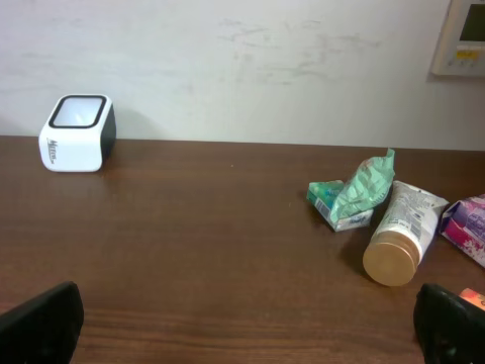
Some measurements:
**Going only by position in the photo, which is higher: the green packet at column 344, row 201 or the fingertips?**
The green packet at column 344, row 201 is higher in the photo.

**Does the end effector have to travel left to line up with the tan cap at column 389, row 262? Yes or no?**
No

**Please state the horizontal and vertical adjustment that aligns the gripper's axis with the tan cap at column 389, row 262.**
The in-plane displacement from the gripper axis to the tan cap at column 389, row 262 amounts to 139 millimeters to the right and 131 millimeters down.

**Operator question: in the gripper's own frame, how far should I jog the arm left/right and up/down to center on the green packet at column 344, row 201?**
It's 113 millimeters to the right and 107 millimeters down in the gripper's frame.

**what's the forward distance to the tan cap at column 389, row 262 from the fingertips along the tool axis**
The tan cap at column 389, row 262: 183 millimeters.

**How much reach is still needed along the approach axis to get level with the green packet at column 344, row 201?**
Estimated 262 millimeters.

